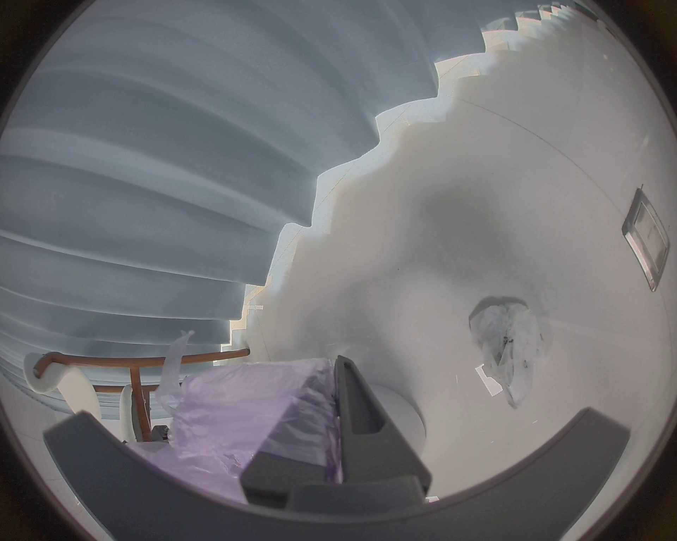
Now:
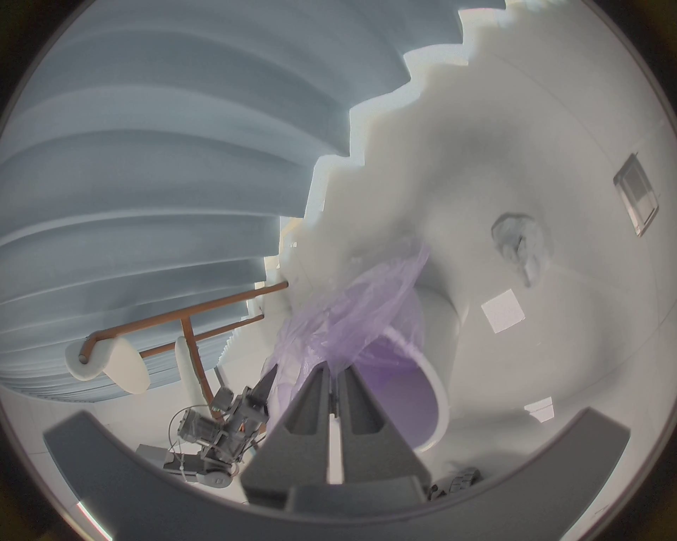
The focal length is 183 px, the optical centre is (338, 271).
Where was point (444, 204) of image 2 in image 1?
[412, 287]
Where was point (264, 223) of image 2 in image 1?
[226, 286]
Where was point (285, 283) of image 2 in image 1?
[246, 350]
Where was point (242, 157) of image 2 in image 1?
[200, 219]
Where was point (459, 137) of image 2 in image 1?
[432, 203]
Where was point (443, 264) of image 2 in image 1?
[408, 360]
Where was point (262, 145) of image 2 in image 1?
[222, 208]
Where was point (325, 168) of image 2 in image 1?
[292, 235]
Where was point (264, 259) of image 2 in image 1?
[229, 321]
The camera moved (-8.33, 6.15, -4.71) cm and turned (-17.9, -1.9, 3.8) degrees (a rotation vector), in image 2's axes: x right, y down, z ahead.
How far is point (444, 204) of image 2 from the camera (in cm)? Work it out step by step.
Match in image 1: (412, 287)
Lens distortion: too large to triangulate
Estimated depth ≈ 31.8 cm
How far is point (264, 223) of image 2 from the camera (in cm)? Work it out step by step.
Match in image 1: (226, 286)
Lens distortion: too large to triangulate
Estimated depth ≈ 58.4 cm
